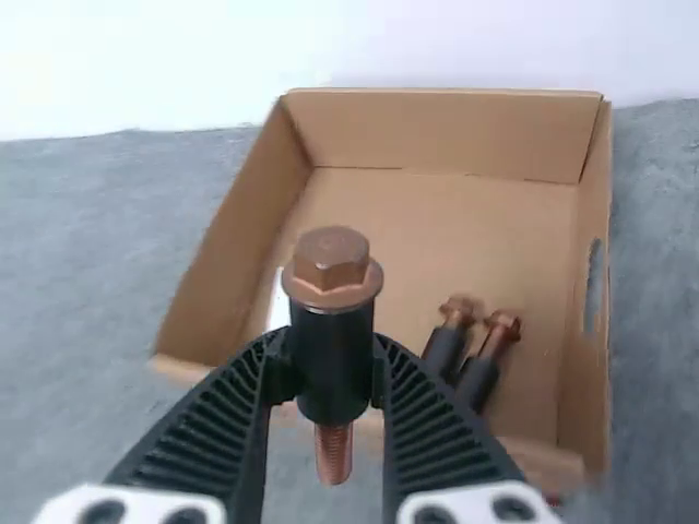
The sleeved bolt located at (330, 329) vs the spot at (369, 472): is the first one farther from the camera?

Nope

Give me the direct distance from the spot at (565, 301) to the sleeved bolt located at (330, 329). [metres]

0.210

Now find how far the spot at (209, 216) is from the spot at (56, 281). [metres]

0.120

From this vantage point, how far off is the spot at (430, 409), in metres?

0.097

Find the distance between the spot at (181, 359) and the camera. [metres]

0.247

